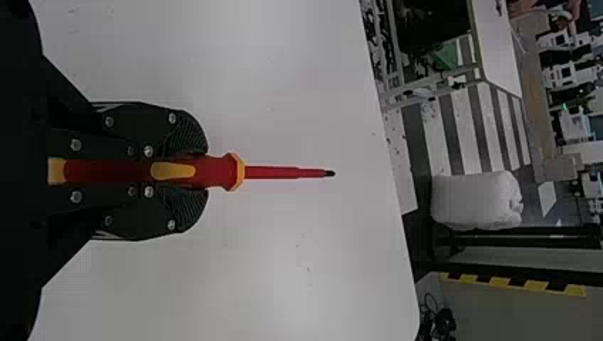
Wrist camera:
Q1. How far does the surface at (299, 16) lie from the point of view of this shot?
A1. The camera is 15.3 in from the surface at (299, 16).

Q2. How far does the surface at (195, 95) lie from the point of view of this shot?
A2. The camera is 10.8 in from the surface at (195, 95).

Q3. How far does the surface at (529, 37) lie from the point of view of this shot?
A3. The camera is 222.7 in from the surface at (529, 37).

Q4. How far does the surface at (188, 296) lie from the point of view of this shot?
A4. The camera is 9.6 in from the surface at (188, 296).

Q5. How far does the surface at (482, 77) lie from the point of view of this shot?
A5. The camera is 41.0 in from the surface at (482, 77).

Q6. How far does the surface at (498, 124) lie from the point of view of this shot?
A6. The camera is 158.3 in from the surface at (498, 124).

